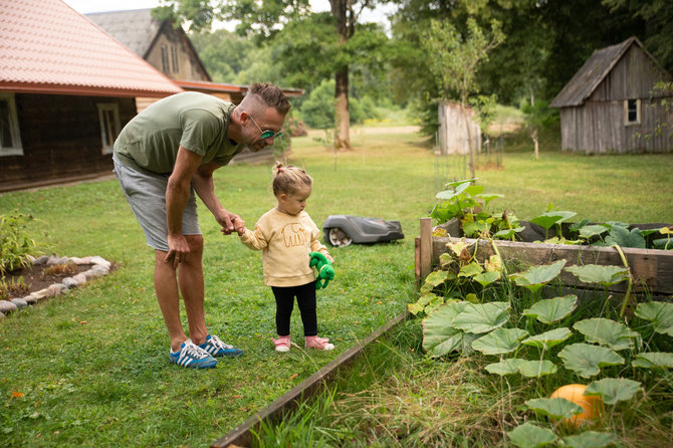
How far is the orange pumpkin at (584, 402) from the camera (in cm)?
210.9
